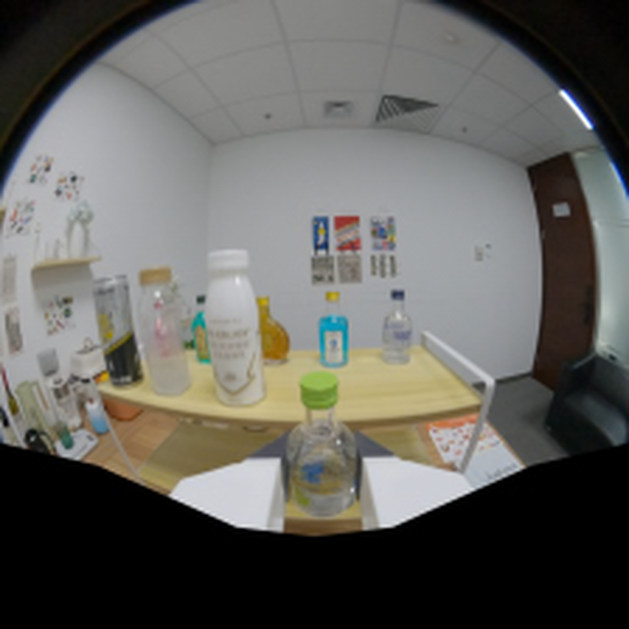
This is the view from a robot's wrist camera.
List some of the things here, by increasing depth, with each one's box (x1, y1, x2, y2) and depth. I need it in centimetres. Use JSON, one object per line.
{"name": "white bottle", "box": [205, 250, 267, 404], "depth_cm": 20.4}
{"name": "clear bottle with tan cap", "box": [138, 267, 191, 396], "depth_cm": 21.8}
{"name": "black can", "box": [93, 275, 143, 388], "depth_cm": 22.6}
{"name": "clear bottle with blue cap", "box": [382, 289, 413, 365], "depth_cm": 30.1}
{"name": "blue liquid bottle", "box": [320, 292, 348, 368], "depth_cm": 30.7}
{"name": "amber glass bottle", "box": [258, 298, 289, 365], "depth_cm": 32.5}
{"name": "teal bottle", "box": [191, 295, 211, 365], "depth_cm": 32.7}
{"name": "colorful poster", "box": [371, 216, 396, 250], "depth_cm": 189.8}
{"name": "colorful poster", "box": [334, 216, 362, 253], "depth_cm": 191.9}
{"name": "colorful poster", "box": [312, 216, 329, 256], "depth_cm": 192.5}
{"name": "colorful poster", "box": [340, 256, 362, 284], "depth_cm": 197.3}
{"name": "colorful poster", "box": [312, 256, 334, 286], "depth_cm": 198.7}

